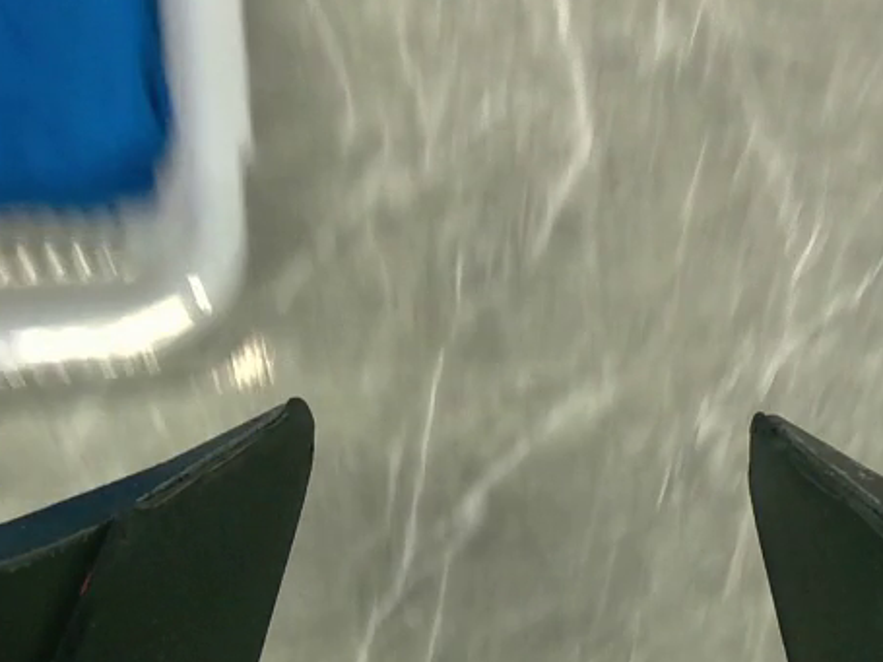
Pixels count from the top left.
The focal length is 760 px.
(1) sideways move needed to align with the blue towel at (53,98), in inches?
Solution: 6.9 left
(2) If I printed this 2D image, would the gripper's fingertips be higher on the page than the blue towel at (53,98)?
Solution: no
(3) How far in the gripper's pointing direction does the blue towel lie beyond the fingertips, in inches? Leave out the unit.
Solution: 6.0
